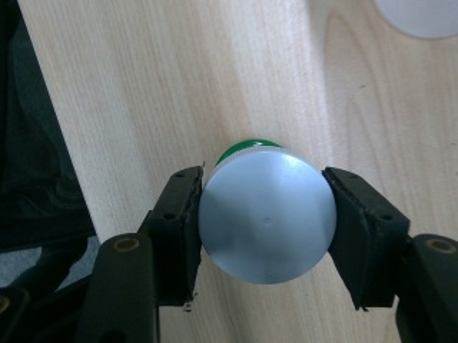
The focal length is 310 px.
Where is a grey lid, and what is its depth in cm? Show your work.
Position in the image: (265, 220)
Edges: (267, 146), (267, 283)
Span in the image = 283 - 146 = 137 px
Physical span ≈ 3.6 cm
Depth = focal length · physical span / span in the image = 310 · 3.6 / 137 = 8.1 cm
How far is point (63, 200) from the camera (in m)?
0.282
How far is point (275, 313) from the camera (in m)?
0.158
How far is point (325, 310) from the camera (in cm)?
15.7
